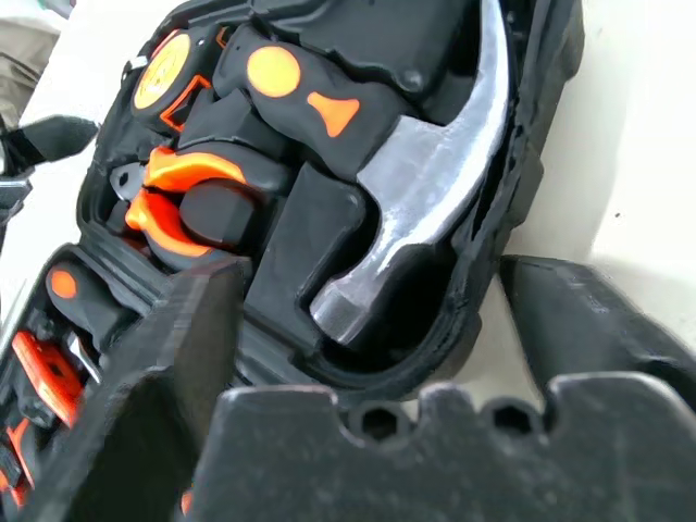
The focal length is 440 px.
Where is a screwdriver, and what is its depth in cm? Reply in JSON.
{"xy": [342, 116], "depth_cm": 12.9}
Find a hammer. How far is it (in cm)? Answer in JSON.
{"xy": [424, 176], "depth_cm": 10.7}
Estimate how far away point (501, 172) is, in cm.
9.9
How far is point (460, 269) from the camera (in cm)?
9.8
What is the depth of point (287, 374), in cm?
11.3
